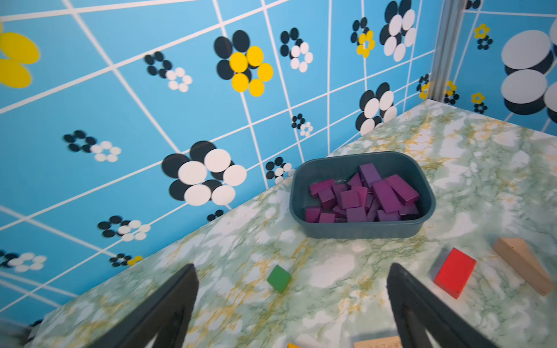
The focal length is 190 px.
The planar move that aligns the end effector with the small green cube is 1.5 cm to the left and 22.4 cm down.
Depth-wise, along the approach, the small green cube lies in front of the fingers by 15.0 cm.
